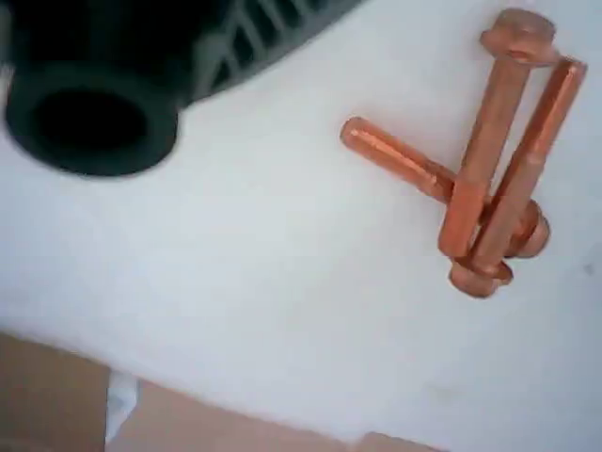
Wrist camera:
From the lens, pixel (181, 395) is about 17.9 cm away.
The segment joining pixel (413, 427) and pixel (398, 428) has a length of 0.7 cm.
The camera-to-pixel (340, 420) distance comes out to 18.7 cm.
